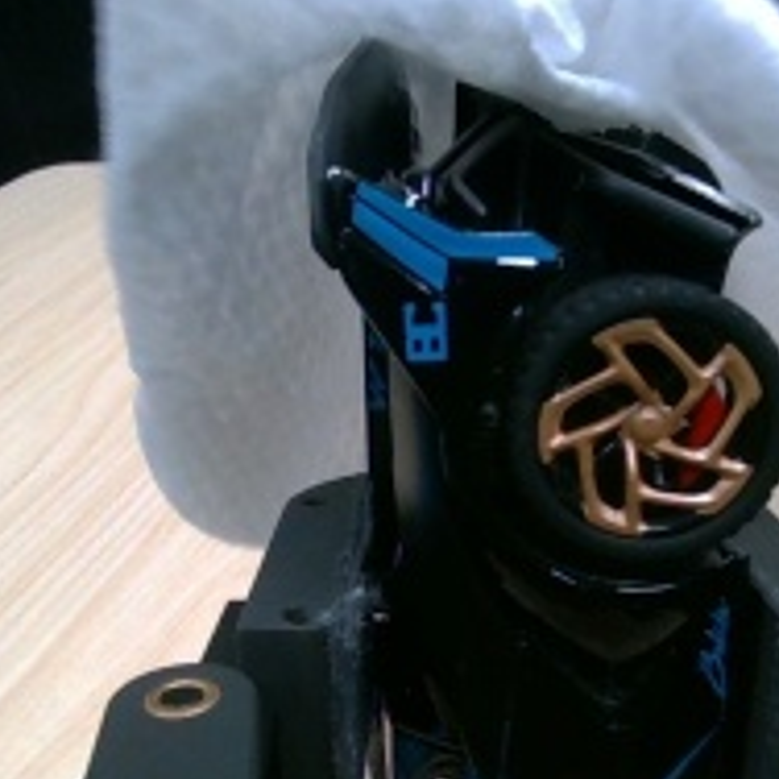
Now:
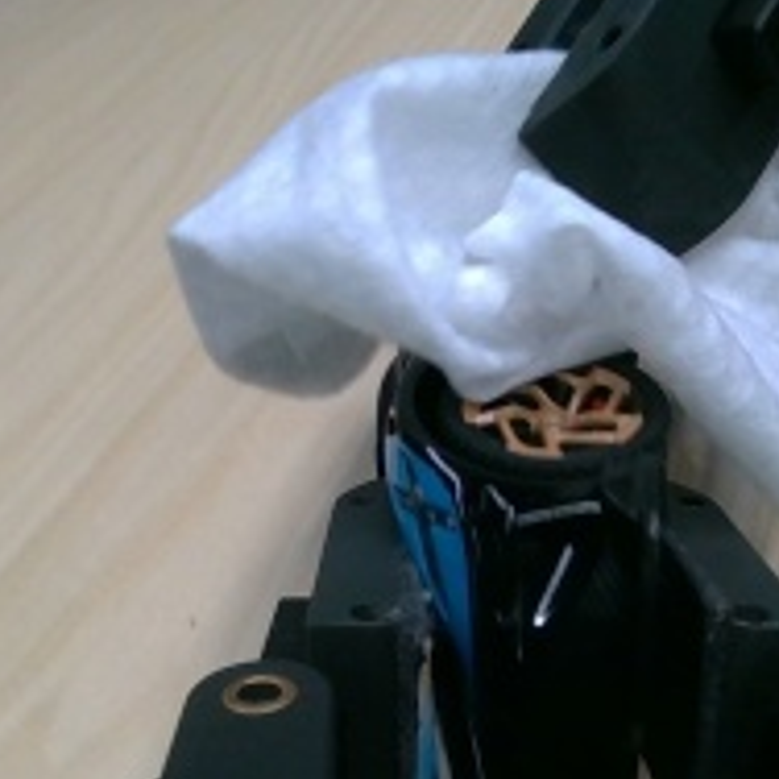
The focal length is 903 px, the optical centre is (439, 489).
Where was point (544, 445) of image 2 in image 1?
moved
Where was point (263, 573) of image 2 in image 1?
hidden
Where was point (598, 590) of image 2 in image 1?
moved
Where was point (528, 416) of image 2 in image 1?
moved
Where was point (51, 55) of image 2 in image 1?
[41, 254]
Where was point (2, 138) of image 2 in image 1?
out of view
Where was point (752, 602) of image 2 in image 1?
on the gripper
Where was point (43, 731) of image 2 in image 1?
out of view
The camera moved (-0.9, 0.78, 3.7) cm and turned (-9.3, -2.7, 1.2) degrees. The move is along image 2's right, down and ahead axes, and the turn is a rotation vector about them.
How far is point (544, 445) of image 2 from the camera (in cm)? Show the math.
Match in image 1: it moved, so can't triangulate
Depth by eye: about 8.3 cm
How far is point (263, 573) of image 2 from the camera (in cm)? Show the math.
Match in image 1: hidden, so can't triangulate
Depth by eye: about 18.2 cm
